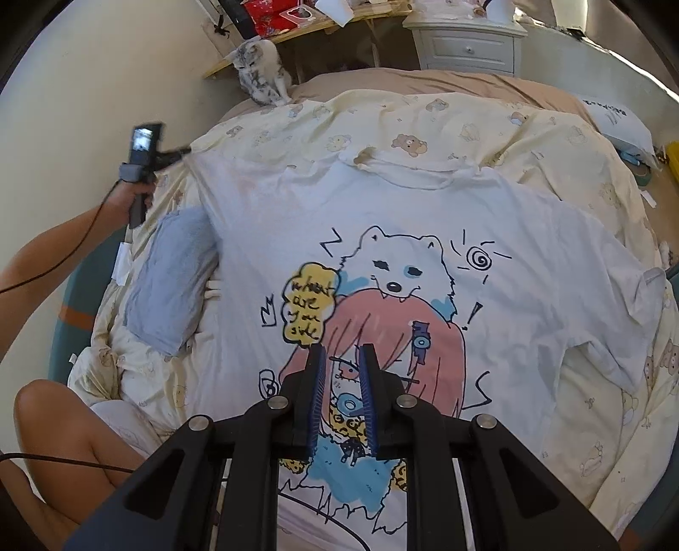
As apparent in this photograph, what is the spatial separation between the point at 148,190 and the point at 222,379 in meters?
0.406

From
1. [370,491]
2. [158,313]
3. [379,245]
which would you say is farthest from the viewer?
[158,313]

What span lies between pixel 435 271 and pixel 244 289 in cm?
33.2

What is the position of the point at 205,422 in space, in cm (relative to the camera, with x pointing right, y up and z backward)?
(-4.4, -4.5, -6.8)

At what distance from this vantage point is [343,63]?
0.973m

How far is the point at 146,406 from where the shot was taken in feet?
1.550

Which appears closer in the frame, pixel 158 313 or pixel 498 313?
pixel 498 313

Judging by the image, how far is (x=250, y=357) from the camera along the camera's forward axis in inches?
16.29

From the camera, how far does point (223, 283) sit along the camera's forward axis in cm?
50.4

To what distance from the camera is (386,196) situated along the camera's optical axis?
0.419 metres

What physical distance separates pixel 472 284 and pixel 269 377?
33.2 centimetres

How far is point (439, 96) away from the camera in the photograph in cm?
44.9

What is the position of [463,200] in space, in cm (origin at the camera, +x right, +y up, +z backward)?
(19.4, 12.9, -36.8)

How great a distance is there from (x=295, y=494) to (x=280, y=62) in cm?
110.9

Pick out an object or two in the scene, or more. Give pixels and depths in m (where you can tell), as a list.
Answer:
- shirt (501,237): 0.329 m
- towel (169,279): 0.528 m
- shelf (324,23)
- quilt (467,123): 0.404 m

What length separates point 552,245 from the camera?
0.943 feet

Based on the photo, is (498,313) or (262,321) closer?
(498,313)

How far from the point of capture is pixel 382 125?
468 mm
